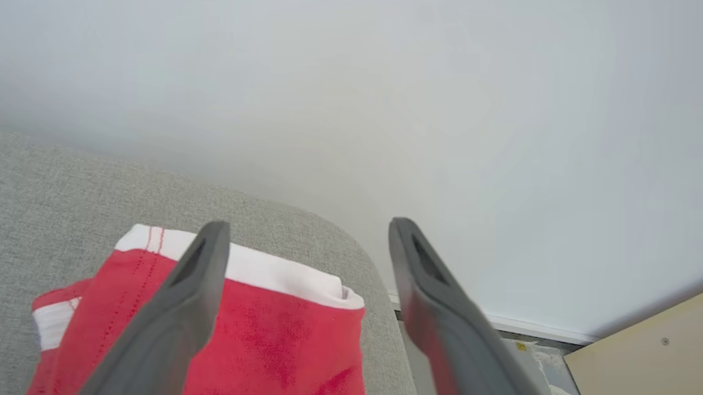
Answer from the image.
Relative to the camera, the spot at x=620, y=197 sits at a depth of 61.5 centimeters.
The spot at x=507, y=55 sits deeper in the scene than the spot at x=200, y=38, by 7.9 centimeters.
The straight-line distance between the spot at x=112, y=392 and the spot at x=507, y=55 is 41.6 centimeters.
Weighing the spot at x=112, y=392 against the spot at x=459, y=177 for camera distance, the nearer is the spot at x=112, y=392.
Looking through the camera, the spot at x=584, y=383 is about 83.5 centimeters away.
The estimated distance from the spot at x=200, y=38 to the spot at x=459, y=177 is 33.9 centimeters.
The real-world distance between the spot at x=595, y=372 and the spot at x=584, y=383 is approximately 3.0 centimeters.
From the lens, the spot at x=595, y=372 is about 83.0 centimeters away.
